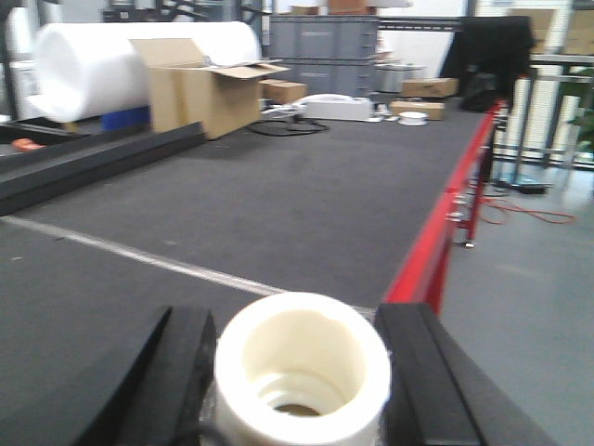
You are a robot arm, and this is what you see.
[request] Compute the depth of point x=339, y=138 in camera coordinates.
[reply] About 173 cm.
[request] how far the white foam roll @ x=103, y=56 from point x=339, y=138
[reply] About 89 cm.
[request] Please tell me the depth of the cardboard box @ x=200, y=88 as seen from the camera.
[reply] About 158 cm.
